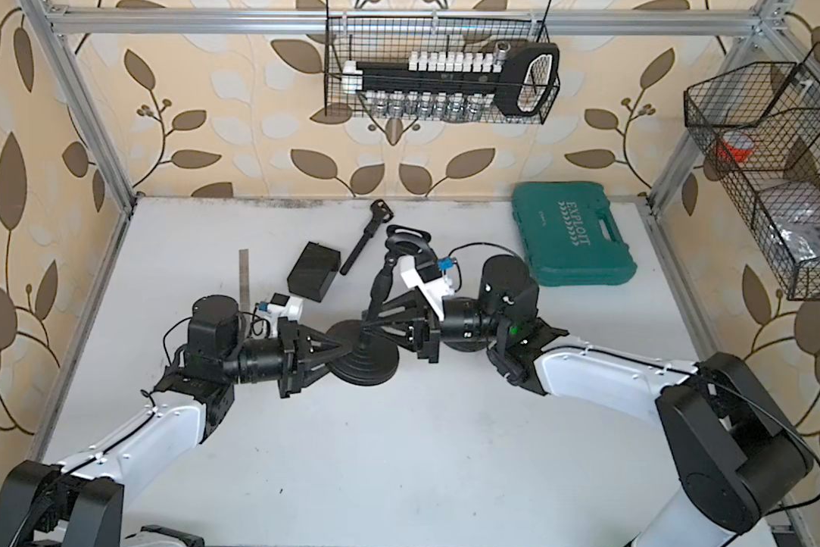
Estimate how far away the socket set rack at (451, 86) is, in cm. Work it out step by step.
Actual span ≈ 10.5 cm
Endpoints: (451, 53), (451, 119)
Span in pixels = 119 - 53 = 66 px
Focal length ≈ 560 px
Distance = focal length * actual span / span in pixels = 560 * 10.5 / 66 = 89.1 cm
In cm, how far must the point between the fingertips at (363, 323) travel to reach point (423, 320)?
8.7
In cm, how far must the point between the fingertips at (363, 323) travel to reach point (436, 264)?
14.0
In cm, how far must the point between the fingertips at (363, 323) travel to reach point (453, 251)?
16.4
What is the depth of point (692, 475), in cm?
48.9
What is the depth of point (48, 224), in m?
0.99
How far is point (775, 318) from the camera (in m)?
0.93
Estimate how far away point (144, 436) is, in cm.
53.5
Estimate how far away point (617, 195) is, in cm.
124.3
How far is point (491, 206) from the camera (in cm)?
122.7
